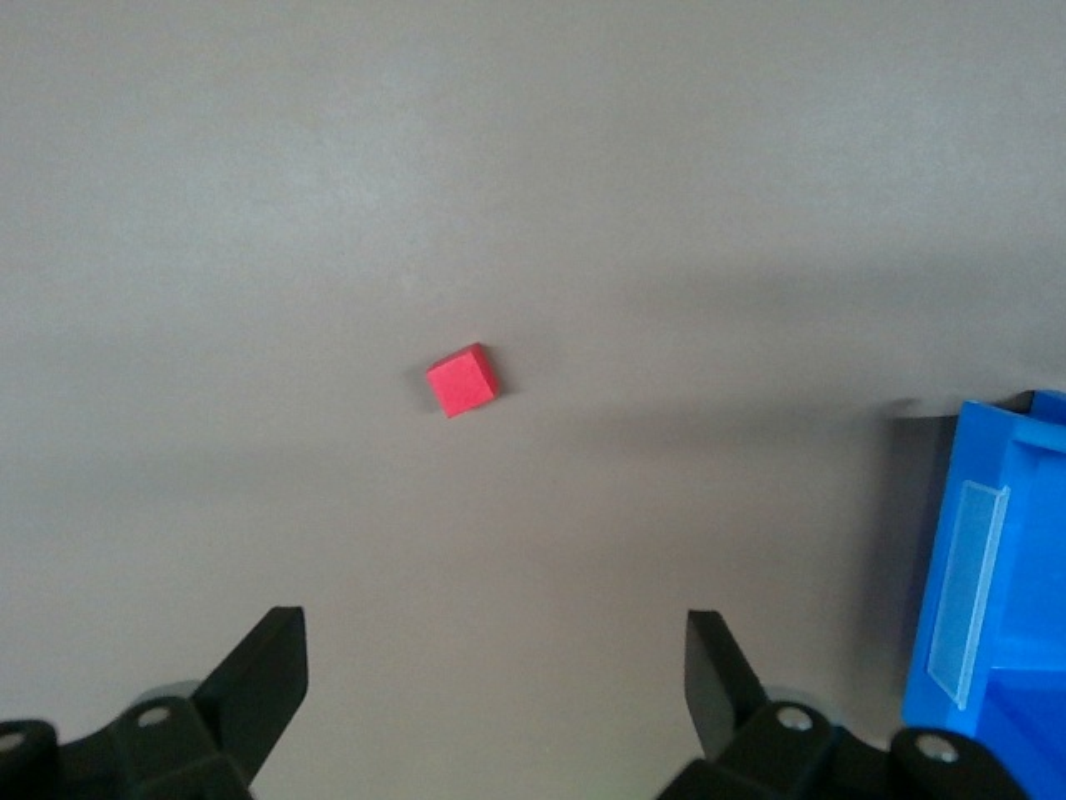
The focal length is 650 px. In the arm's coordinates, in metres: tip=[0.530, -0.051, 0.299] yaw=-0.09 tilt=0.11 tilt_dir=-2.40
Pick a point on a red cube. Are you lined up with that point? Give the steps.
Red cube: at (463, 382)
Where the gripper would land: (554, 424)
Error right in the picture ≈ -0.056 m
Error up in the picture ≈ 0.035 m
Picture right, in the arm's axes = (cos(yaw), sin(yaw)) = (cos(-0.09), sin(-0.09)) = (0.996, -0.090)
Picture up, in the arm's axes = (-sin(yaw), cos(yaw)) = (0.090, 0.996)
Move = error right × picture right + error up × picture up = -0.056 × (0.996, -0.090) + 0.035 × (0.090, 0.996) = (-0.053, 0.040) m
Goal = tip + move = (0.530, -0.051) + (-0.053, 0.040) = (0.477, -0.011) m
Distance to move = √((-0.053)² + 0.040²) = 0.066 m
Lined up (within 0.02 m)? 0.066 ≥ 0.02, so no
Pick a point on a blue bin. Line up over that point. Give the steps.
Blue bin: at (1008, 520)
Where the gripper would land: (554, 424)
Error right in the picture ≈ 0.277 m
Error up in the picture ≈ -0.048 m
Picture right, in the arm's axes = (cos(yaw), sin(yaw)) = (cos(-0.09), sin(-0.09)) = (0.996, -0.090)
Picture up, in the arm's axes = (-sin(yaw), cos(yaw)) = (0.090, 0.996)
Move = error right × picture right + error up × picture up = 0.277 × (0.996, -0.090) + (-0.048) × (0.090, 0.996) = (0.272, -0.073) m
Goal = tip + move = (0.530, -0.051) + (0.272, -0.073) = (0.802, -0.124) m
Distance to move = √(0.272² + (-0.073)²) = 0.282 m
Lined up to begin with (within 0.02 m)? 0.282 ≥ 0.02, so no
